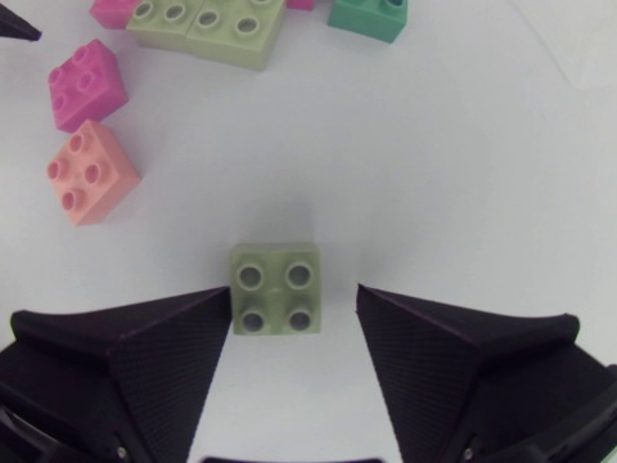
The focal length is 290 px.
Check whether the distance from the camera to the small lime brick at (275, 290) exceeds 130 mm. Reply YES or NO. NO
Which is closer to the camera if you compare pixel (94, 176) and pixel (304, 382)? Pixel (94, 176) is nearer.
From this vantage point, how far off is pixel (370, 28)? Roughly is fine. 103 mm or so.
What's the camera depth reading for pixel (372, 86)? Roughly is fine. I'd say 112 mm.
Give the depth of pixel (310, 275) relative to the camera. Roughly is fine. Maybe 100 mm.
